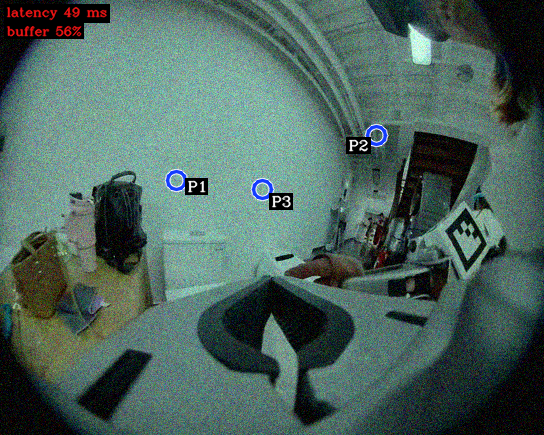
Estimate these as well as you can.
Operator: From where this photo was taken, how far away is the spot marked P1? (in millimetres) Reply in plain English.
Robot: The depth is 639 millimeters.
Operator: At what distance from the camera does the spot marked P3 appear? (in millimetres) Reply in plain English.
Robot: I'd estimate 1104 millimeters.
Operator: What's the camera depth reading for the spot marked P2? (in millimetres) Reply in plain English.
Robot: I'd say 1670 millimeters.
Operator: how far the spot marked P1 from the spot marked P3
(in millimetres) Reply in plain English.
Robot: Looks like 666 millimeters.
